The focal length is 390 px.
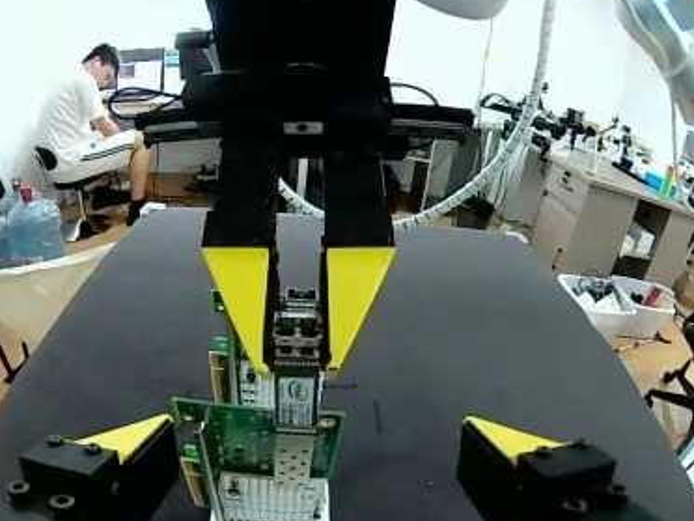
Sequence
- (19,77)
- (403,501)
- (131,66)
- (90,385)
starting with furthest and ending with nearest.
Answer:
1. (131,66)
2. (19,77)
3. (90,385)
4. (403,501)

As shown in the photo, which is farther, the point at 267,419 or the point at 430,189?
the point at 430,189

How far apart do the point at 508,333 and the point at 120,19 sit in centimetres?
335.2

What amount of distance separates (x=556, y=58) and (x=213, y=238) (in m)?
3.306

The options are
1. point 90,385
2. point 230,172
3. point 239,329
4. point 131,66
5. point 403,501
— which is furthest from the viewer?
point 131,66

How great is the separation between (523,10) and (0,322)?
11.379ft

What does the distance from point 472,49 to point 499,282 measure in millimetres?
2704

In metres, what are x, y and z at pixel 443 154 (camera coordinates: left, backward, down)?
(-0.712, -2.762, -0.783)

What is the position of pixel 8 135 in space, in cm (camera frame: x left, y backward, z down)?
(203.7, -163.9, -80.9)

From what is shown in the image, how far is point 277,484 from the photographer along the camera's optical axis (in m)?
0.150

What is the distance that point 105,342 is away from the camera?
339 mm

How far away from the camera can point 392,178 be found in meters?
2.721

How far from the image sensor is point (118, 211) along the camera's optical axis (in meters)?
2.331

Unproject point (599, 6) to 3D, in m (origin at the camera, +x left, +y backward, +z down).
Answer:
(-2.096, -2.191, -2.073)

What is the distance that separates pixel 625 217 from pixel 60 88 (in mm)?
3039

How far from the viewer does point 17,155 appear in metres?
1.767

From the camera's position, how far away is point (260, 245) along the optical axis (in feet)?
0.398

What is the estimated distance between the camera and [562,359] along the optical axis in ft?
1.343

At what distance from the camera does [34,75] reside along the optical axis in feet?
5.719

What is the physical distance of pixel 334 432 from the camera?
14.4 cm

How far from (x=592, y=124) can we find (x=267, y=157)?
7.946 ft

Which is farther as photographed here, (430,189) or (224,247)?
(430,189)

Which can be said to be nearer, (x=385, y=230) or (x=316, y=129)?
(x=385, y=230)
